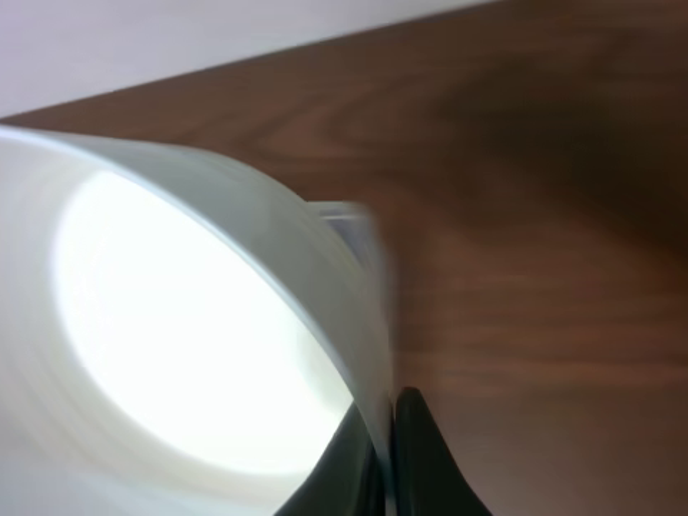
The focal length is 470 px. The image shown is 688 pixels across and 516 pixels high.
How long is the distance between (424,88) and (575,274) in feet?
0.702

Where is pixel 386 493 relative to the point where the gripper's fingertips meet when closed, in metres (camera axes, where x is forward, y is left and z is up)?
(-0.023, 0.002, -0.002)

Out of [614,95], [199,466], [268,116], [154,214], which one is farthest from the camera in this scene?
[268,116]

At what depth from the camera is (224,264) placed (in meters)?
0.125

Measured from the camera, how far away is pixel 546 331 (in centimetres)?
33.2

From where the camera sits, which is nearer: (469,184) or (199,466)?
(199,466)

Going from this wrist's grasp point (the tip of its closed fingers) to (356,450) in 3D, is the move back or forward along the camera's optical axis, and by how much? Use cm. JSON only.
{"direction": "back", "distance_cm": 2.3}

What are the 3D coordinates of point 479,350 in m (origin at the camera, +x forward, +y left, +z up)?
(0.346, -0.104, -0.070)

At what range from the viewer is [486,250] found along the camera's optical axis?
0.363 metres

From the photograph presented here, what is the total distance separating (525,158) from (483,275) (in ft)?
0.341

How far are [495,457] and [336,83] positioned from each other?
0.362 metres

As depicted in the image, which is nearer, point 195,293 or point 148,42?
point 195,293

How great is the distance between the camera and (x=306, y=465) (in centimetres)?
13.9

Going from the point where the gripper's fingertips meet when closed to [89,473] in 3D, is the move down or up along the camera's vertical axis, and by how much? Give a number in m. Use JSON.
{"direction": "down", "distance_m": 0.027}

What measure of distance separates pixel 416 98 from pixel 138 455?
0.369 m

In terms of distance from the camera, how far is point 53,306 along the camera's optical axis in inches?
5.44

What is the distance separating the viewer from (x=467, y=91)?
1.326 feet

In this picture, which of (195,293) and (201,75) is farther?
(201,75)

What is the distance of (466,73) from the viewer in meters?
0.409

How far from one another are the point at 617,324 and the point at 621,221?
78mm

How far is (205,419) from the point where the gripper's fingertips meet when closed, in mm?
71

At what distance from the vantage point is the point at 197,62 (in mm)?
525

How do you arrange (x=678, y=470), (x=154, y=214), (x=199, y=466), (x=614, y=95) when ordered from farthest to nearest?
1. (x=614, y=95)
2. (x=678, y=470)
3. (x=199, y=466)
4. (x=154, y=214)

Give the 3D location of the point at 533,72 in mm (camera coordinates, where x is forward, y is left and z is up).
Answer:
(385, -164, 160)

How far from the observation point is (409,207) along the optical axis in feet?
1.305

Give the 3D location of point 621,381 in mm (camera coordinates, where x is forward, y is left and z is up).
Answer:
(305, -192, -86)

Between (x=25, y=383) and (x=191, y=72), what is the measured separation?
48.0cm
